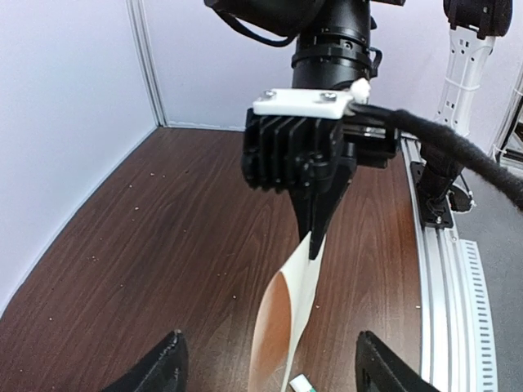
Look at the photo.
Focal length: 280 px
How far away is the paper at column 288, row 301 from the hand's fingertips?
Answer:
0.040 metres
